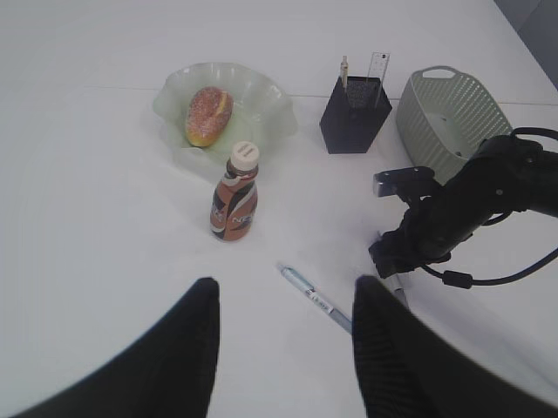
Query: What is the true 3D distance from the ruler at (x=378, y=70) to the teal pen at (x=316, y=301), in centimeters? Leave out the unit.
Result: 37.9
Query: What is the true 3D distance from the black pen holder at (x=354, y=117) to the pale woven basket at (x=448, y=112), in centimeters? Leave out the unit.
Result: 27.8
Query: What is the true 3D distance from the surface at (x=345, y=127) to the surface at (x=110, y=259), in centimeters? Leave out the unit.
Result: 39.1
